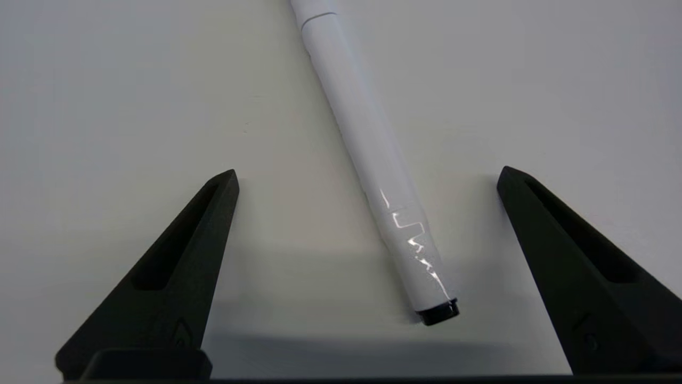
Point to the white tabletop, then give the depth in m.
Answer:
(106, 106), 0.145 m

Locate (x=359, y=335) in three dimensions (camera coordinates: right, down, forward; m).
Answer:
(0.005, 0.048, 0.119)

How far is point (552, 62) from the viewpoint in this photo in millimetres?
154

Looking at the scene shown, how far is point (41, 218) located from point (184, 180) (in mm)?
55

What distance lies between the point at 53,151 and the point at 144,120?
37 millimetres

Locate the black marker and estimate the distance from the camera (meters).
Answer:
(373, 154), 0.130 meters

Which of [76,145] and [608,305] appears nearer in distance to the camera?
[608,305]

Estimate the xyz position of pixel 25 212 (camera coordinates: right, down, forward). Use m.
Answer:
(-0.123, 0.006, 0.131)

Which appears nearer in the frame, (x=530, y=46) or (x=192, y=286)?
(x=192, y=286)

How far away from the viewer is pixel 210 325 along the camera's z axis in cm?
11.9

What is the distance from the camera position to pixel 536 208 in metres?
0.10

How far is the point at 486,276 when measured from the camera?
126mm

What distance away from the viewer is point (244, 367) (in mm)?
115

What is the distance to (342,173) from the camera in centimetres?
13.7

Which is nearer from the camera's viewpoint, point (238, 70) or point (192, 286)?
point (192, 286)

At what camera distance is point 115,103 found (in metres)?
0.14

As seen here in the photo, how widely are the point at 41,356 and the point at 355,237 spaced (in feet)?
0.38

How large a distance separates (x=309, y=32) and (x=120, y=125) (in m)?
0.09

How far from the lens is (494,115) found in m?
0.14
